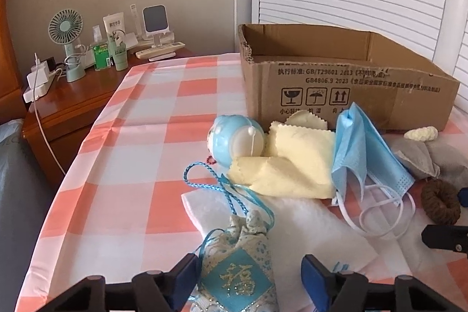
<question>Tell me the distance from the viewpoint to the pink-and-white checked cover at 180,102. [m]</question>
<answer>0.332 m</answer>
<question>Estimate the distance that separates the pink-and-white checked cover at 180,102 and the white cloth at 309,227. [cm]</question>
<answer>24.2 cm</answer>
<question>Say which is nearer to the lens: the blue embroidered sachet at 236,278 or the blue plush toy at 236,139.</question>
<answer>the blue embroidered sachet</answer>
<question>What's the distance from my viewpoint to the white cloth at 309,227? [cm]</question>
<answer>18.5 cm</answer>
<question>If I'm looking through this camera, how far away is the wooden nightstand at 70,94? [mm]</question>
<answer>524 mm</answer>
